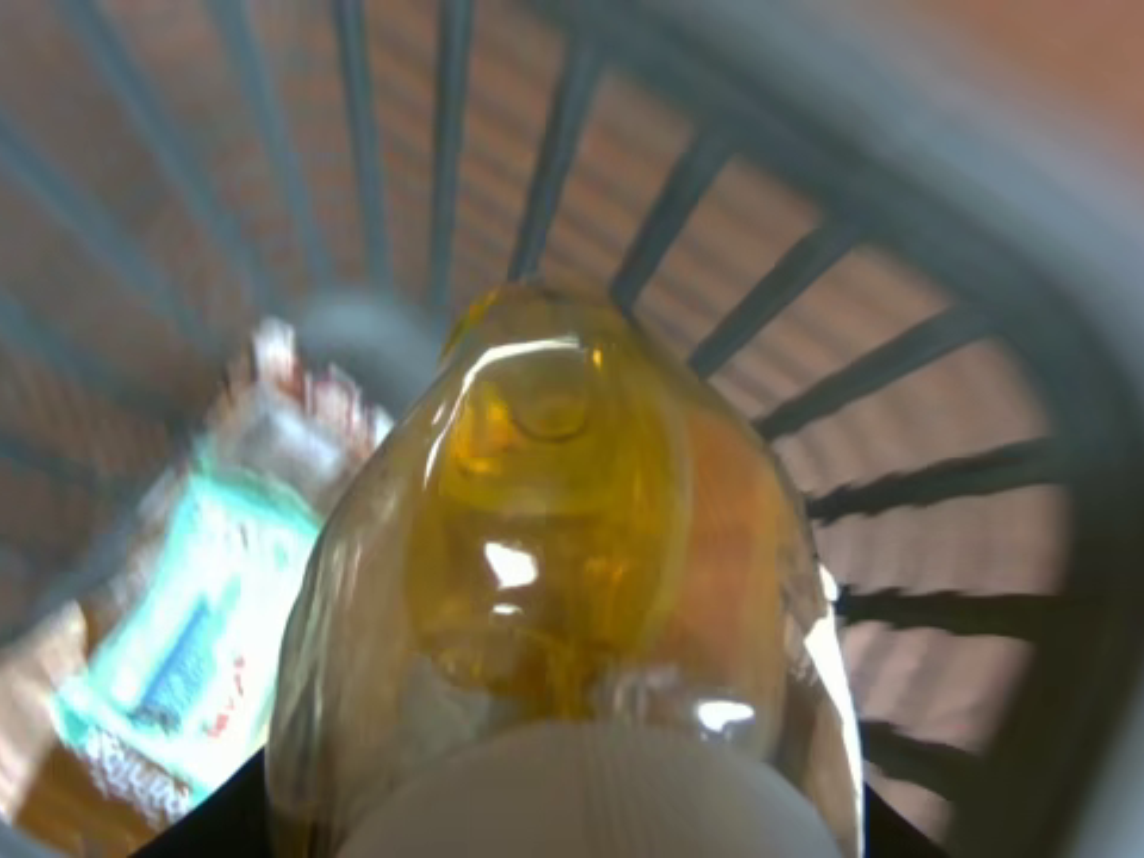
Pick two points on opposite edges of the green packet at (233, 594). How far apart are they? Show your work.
True size: about 10.5 cm
Edges: (139, 752), (294, 495)
Size in the image = sqrt((294 - 139)^2 + (752 - 495)^2) = 300 px
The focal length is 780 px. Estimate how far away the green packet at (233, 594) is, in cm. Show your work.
Depth = focal length * true size / size in the image = 780 * 10.5 / 300 = 27.3 cm
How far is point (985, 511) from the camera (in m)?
0.184
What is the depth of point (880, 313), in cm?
18.5
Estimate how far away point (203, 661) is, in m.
0.283
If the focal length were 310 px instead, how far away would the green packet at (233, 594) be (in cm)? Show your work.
Depth = focal length * true size / size in the image = 310 * 10.5 / 300 = 10.8 cm
